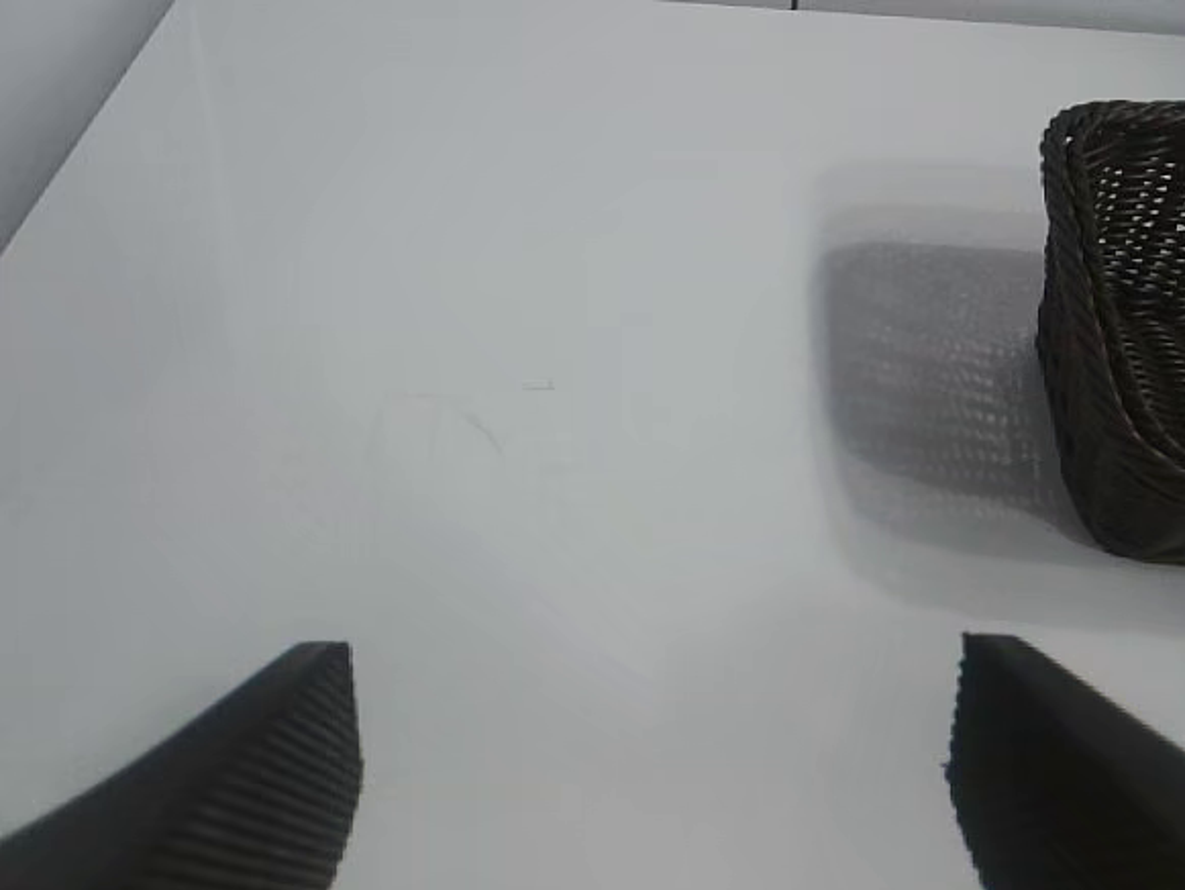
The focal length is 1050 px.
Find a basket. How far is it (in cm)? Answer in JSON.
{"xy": [1171, 315], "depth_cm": 49.5}
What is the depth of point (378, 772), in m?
0.352
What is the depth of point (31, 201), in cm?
54.8
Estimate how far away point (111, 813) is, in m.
0.082
